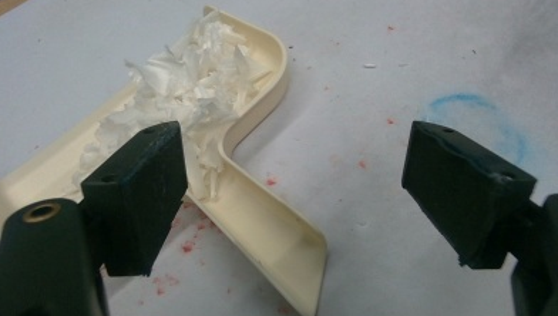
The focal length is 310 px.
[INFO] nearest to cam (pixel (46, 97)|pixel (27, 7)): pixel (46, 97)
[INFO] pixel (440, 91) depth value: 6 in
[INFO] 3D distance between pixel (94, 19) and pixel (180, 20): 3 in
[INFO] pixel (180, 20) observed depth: 9 in
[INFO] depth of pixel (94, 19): 10 in
